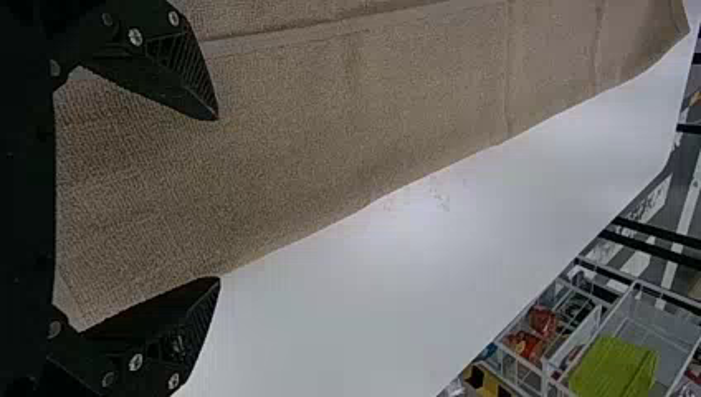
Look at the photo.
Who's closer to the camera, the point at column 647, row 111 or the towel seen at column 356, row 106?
The towel seen at column 356, row 106 is the nearer one.
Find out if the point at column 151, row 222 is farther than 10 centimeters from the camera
yes
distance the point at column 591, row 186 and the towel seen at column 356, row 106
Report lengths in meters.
Close to 0.516 meters.
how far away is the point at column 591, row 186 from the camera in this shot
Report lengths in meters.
That's 0.605 meters.
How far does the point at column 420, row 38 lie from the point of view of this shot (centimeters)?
Close to 29.9 centimeters.
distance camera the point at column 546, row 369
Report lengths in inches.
Its depth is about 72.2 inches.
